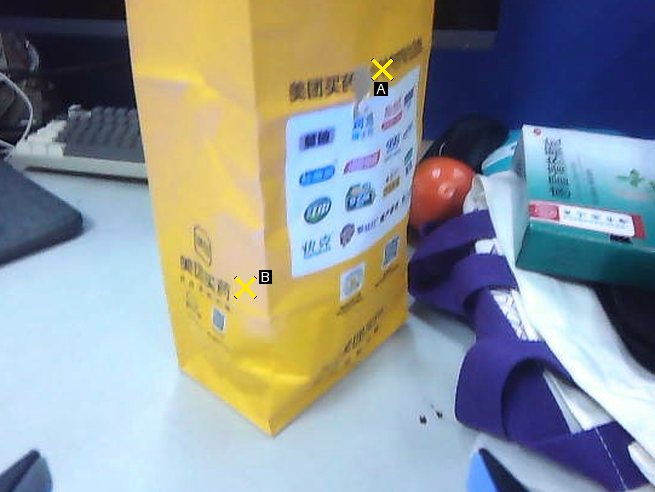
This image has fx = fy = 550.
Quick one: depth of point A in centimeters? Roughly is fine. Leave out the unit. 27
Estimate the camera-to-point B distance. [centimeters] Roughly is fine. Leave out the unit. 29
